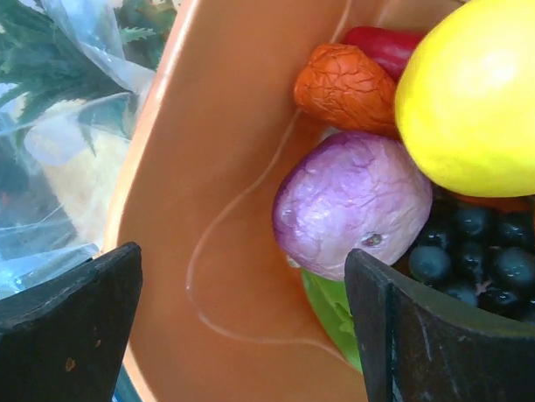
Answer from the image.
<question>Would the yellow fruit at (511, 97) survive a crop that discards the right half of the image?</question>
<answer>No</answer>
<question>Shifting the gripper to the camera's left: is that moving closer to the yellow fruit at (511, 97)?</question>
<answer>No</answer>
